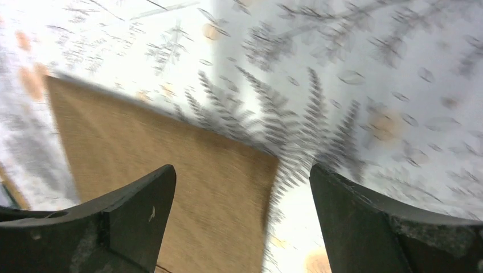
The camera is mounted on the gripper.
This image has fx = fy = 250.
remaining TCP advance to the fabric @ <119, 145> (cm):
6.3
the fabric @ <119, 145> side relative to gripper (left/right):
left
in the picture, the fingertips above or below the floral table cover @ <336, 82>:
below
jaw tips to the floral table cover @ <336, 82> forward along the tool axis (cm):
2.0
